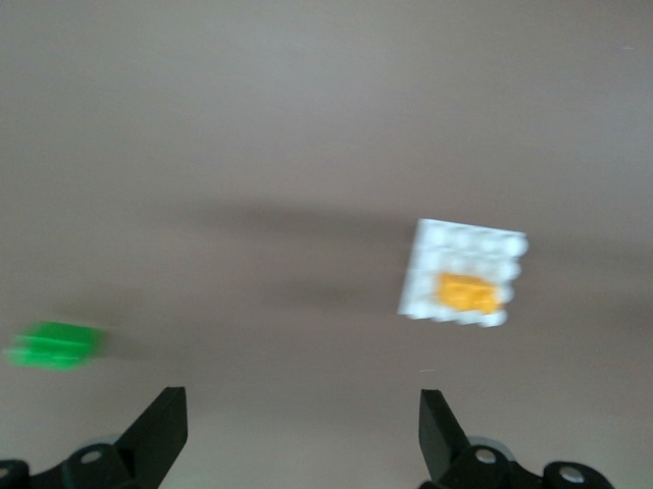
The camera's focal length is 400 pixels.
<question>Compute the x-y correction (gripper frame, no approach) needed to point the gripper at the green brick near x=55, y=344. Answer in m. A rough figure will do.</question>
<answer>0.31 metres left, 0.07 metres down</answer>
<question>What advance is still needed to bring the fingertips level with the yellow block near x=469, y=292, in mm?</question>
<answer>346 millimetres</answer>
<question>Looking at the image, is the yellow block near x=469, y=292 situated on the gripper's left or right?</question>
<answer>right</answer>
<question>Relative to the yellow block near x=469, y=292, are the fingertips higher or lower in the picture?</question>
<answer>lower</answer>
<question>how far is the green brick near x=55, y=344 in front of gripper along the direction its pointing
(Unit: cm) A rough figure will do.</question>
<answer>28 centimetres</answer>
